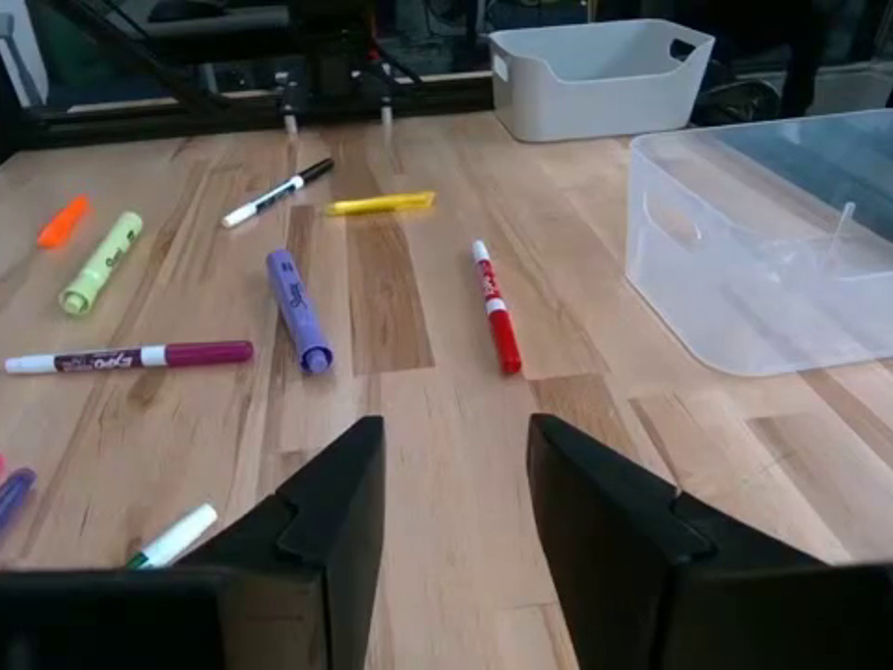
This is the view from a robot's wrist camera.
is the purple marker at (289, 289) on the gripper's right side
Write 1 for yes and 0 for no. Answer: 0
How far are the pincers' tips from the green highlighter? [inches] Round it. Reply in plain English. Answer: Measured at the fingertips, my distance to the green highlighter is 14 in.
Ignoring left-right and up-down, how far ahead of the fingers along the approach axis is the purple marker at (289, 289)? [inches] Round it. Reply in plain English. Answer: Projected onto the approach axis, the distance from the fingertips to the purple marker at (289, 289) comes to 10 in.
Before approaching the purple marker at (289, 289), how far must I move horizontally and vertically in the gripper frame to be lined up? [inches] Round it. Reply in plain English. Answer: To center the purple marker at (289, 289) on the tool axis, the gripper moves 3 in left and 2 in down.
